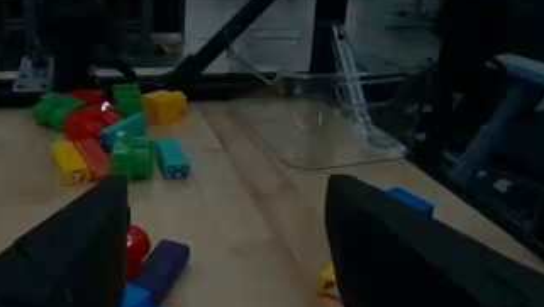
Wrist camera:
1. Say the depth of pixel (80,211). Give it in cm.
8.4 cm
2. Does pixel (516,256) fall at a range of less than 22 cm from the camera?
no
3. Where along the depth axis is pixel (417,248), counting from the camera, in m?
0.079 m
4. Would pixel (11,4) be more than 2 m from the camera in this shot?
yes
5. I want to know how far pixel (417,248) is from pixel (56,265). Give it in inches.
1.9 in
